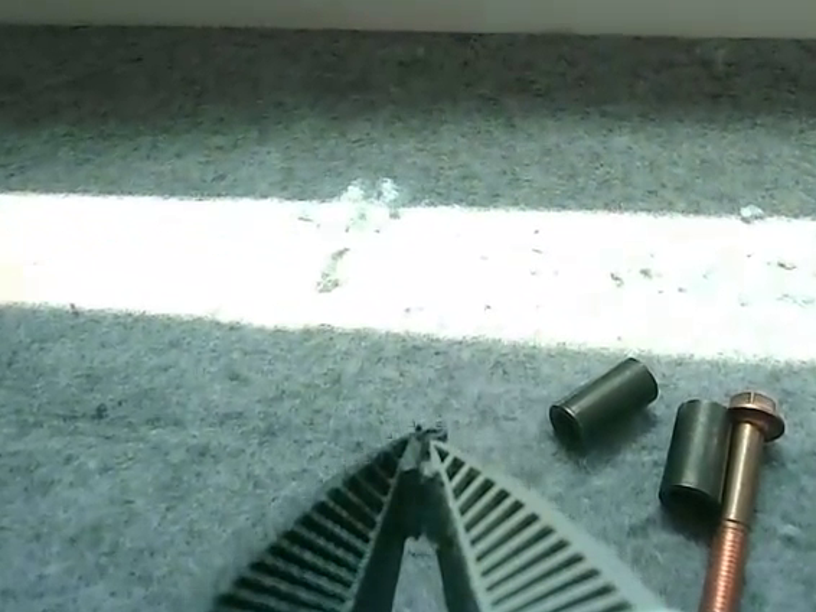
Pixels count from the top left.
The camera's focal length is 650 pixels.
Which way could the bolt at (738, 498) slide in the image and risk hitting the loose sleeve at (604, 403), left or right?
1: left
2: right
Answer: 1: left
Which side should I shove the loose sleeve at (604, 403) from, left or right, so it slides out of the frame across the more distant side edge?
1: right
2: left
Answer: 1: right
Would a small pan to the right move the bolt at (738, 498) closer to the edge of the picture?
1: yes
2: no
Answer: 2: no
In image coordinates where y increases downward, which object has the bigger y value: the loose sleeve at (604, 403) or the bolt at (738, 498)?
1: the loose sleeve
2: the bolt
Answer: 2: the bolt
